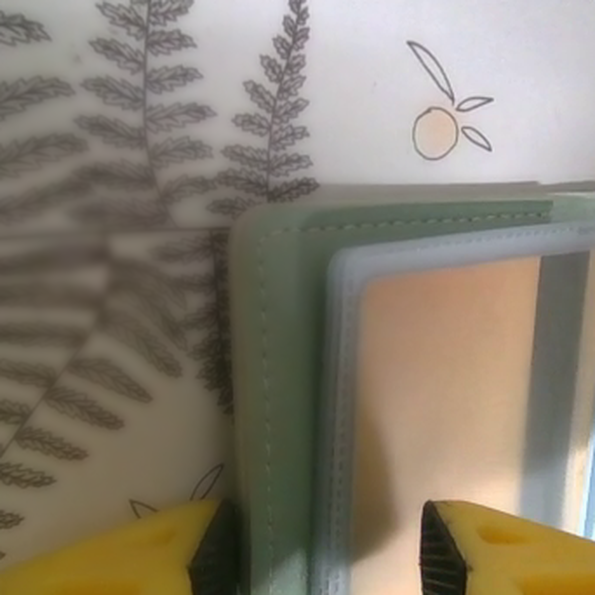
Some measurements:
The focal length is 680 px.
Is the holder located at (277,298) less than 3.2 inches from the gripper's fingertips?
yes
